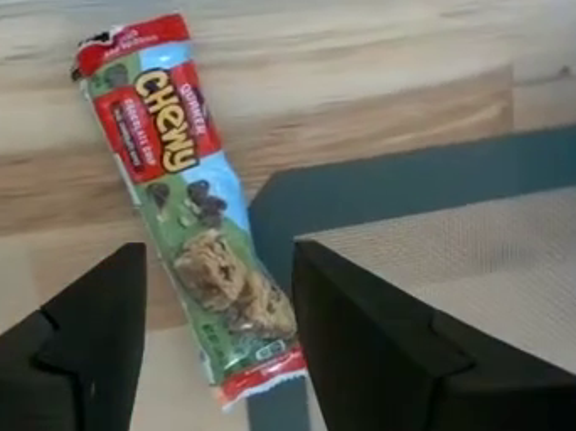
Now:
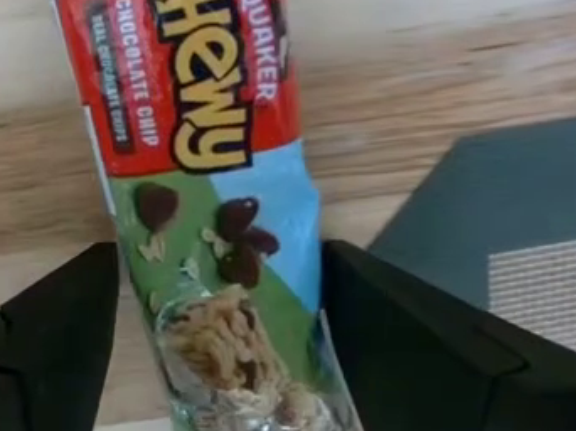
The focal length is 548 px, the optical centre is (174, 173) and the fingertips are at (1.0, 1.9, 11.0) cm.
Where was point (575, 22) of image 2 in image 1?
[327, 116]
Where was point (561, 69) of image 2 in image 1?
[322, 139]
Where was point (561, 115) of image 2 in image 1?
[322, 162]
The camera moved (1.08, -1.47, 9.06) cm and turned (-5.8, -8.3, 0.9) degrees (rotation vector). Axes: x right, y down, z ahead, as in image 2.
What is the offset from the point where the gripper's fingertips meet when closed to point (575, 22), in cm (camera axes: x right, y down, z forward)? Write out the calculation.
In image 1: (327, 116)
Lens distortion: small
Corrected for the turn = (327, 116) rotated by (5.8, 8.3, -0.9) degrees = (419, 51)
Shift in x = 419 − 575 = -156 px
Pixels from centre = 419 − 174 = 245 px
Depth = (focal length × move right − pixels from centre × move ahead) / shift = (548 × 1.08 − 245 × 9.06) / (-156) = (591.84 − 2219.7) / (-156) = -1627.86 / (-156) = 10.4 cm
Right of the camera = (x − centre x) × depth / focal length = (575 − 174) × 10.4 / 548 = 7.6 cm
Down from the camera = (y − centre y) × depth / focal length = (22 − 173) × 10.4 / 548 = -2.9 cm
From the fingertips = (right, down, depth) − fingertips = (7.6, -2.9, 10.4) − (1.0, 1.9, 11.0) = (6.6, -4.8, -0.6) cm
Between the fingers? no
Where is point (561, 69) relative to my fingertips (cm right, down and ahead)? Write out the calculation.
In image 1: (322, 139)
Lens distortion: small
Corrected for the turn = (322, 139) rotated by (5.8, 8.3, -0.9) degrees = (413, 76)
Shift in x = 413 − 561 = -148 px
Pixels from centre = 413 − 174 = 239 px
Depth = (focal length × move right − pixels from centre × move ahead) / shift = (548 × 1.08 − 239 × 9.06) / (-148) = (591.84 − 2165.34) / (-148) = -1573.5 / (-148) = 10.6 cm
Right of the camera ≈ 7.6 cm
Down from the camera ≈ -2.1 cm
From the fingertips = (right, down, depth) − fingertips = (7.6, -2.1, 10.6) − (1.0, 1.9, 11.0) = (6.6, -4.0, -0.4) cm
Between the fingers? no
